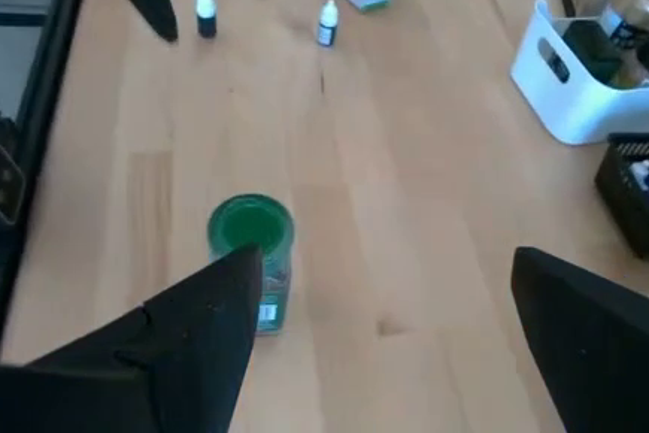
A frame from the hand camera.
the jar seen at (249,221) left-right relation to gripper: left
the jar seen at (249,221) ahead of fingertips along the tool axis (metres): 0.13
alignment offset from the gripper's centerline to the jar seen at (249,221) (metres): 0.06 to the left, 0.05 down
